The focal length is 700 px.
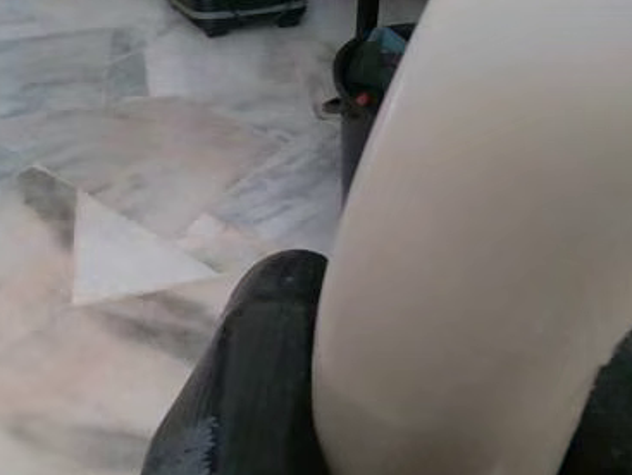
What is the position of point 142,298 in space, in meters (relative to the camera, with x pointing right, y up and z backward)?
(-0.246, -0.087, -0.987)

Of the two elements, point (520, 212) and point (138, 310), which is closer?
point (520, 212)

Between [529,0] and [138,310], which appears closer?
[529,0]

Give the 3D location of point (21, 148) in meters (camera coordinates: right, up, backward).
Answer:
(-0.506, 0.151, -1.220)

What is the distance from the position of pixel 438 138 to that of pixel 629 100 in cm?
2.1

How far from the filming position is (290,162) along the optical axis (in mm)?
1213

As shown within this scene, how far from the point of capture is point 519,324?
0.09 meters

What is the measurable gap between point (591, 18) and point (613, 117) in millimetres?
10

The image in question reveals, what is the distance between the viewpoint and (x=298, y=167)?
1202 mm

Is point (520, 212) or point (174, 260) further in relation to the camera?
point (174, 260)

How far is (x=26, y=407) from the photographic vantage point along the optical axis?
86.0cm

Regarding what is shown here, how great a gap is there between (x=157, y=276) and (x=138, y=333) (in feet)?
0.34

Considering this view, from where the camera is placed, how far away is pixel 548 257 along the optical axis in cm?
8.2

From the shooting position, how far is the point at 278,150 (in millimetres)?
1235

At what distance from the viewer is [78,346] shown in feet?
3.03

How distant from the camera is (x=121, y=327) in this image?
0.95 m

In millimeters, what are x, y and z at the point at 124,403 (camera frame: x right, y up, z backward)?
(-240, -209, -866)

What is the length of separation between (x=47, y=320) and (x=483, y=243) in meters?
0.96

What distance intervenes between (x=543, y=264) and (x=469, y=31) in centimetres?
2.8

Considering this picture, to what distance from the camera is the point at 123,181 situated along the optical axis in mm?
1165

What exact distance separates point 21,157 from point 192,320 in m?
0.48
